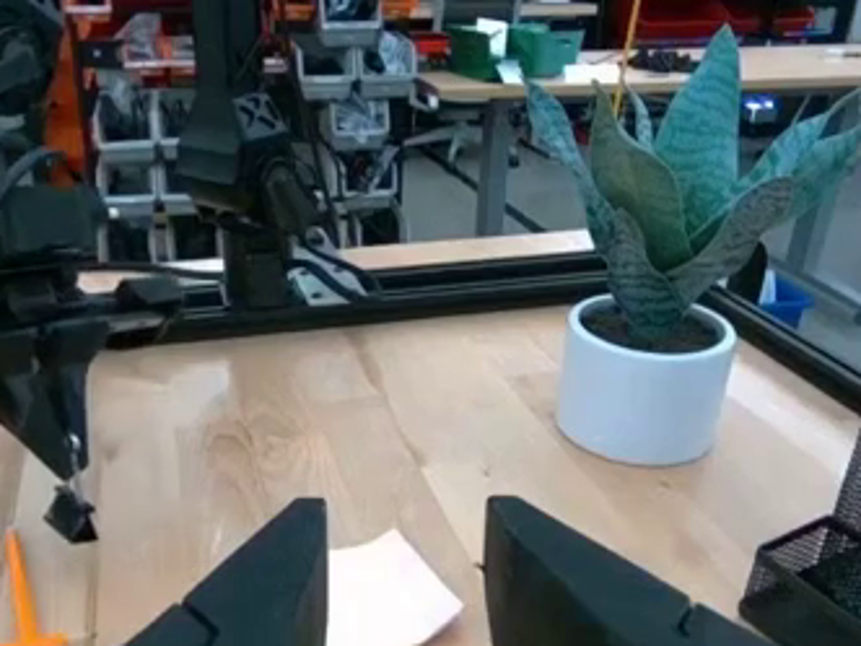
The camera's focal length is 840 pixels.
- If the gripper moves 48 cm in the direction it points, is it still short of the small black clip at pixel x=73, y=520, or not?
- no
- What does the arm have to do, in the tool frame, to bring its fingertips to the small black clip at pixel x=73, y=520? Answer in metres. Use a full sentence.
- Go 0.139 m to the left, 0.160 m down and 0.285 m forward.
